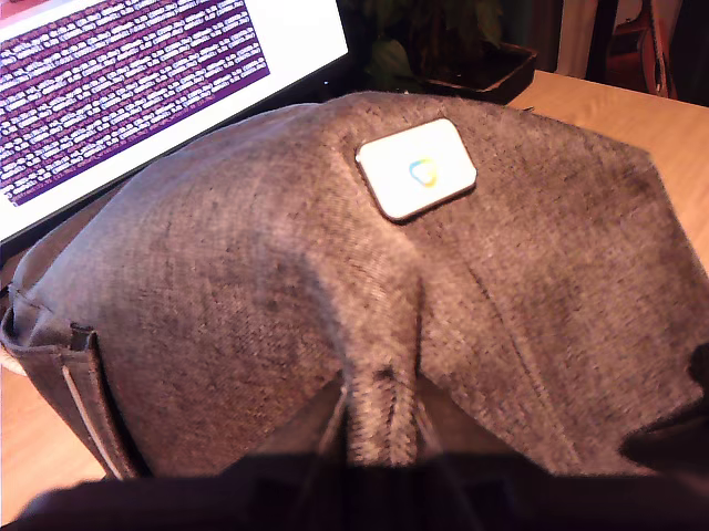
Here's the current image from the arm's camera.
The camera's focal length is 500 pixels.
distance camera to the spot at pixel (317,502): 8.6 centimetres
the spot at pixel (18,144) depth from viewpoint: 42.0 centimetres
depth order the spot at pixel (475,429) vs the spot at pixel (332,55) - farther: the spot at pixel (332,55)
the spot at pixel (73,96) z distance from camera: 43.2 centimetres
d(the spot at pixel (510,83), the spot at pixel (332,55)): 24.1 centimetres
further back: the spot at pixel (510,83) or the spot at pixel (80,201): the spot at pixel (510,83)
